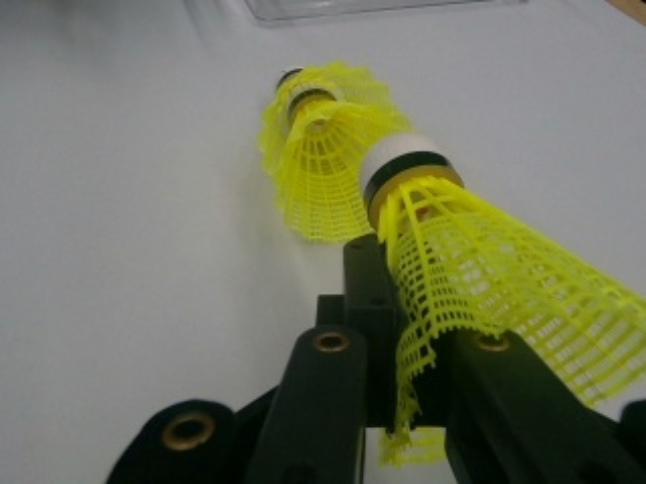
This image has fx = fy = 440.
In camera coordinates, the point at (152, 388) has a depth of 6.1 inches.
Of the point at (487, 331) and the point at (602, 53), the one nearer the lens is the point at (487, 331).
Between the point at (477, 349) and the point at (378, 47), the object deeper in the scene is the point at (378, 47).
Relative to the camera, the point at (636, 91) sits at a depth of 11.8 inches.
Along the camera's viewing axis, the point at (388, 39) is 12.4 inches out.
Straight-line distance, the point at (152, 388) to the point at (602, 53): 15.2 inches.
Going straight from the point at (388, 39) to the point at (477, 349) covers 11.7 inches.
